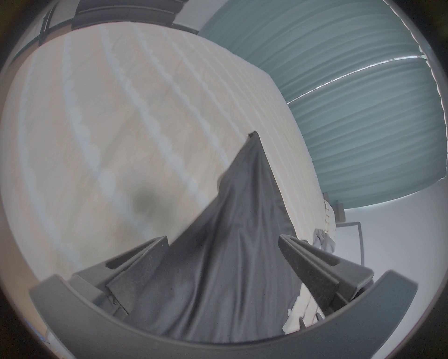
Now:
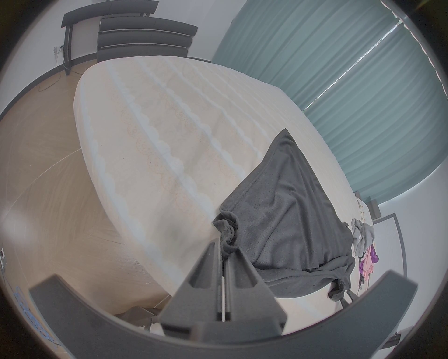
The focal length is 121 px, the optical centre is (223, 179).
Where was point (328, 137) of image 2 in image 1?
[309, 135]
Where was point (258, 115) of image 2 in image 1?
[216, 109]
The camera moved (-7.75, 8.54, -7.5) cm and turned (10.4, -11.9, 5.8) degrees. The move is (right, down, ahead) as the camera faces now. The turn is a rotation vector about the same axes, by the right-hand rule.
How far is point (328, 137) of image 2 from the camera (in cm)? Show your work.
In image 1: (309, 135)
Lens distortion: too large to triangulate
Depth ≈ 114.4 cm
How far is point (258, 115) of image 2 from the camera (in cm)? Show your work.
In image 1: (216, 109)
Lens distortion: too large to triangulate
Depth ≈ 31.0 cm
